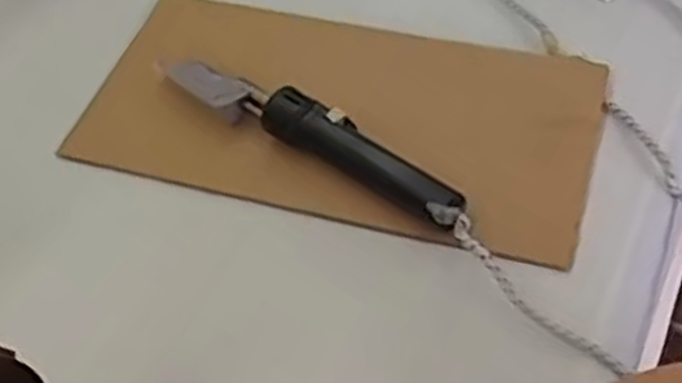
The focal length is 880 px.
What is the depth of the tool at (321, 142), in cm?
64.9
